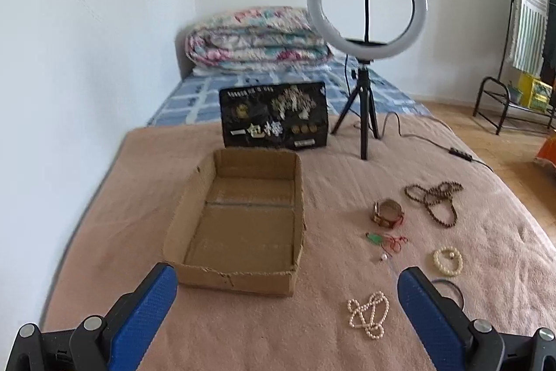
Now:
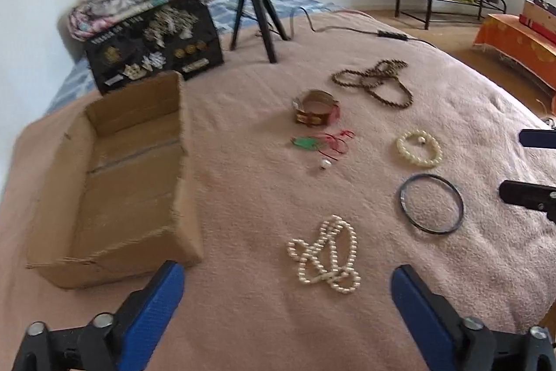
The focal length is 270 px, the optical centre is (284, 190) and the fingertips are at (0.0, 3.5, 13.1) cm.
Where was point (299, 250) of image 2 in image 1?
[353, 307]
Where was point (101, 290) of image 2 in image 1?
[209, 293]
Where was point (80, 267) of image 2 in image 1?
[214, 276]
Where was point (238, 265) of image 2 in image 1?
[314, 305]
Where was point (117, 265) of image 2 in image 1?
[241, 283]
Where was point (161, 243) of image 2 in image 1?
[280, 280]
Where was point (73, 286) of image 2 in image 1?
[186, 283]
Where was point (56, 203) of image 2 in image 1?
[184, 220]
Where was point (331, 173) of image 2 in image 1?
[386, 264]
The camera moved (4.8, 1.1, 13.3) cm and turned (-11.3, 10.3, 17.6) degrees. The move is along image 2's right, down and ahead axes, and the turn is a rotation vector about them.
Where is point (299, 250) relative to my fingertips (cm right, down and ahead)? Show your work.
Same point in image 1: (353, 307)
Lens distortion: too large to triangulate
Depth ≈ 21.4 cm
Right of the camera = (x − centre x) × depth ÷ focal length = (299 − 284) × 21.4 ÷ 270 = 1.2 cm
Down from the camera = (y − centre y) × depth ÷ focal length = (250 − 190) × 21.4 ÷ 270 = 4.8 cm
Offset = (right, down, depth) − fingertips = (1.2, 4.8, 21.4) − (0.0, 3.5, 13.1) = (1.2, 1.3, 8.3) cm
Between the fingers? no
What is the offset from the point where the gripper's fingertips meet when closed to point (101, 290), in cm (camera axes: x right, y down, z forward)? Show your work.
Same point in image 1: (209, 293)
Lens distortion: too large to triangulate
Depth ≈ 19.7 cm
Right of the camera ≈ -17.2 cm
Down from the camera ≈ 9.4 cm
Offset = (right, down, depth) − fingertips = (-17.2, 9.4, 19.7) − (0.0, 3.5, 13.1) = (-17.2, 5.9, 6.6) cm
Between the fingers? no
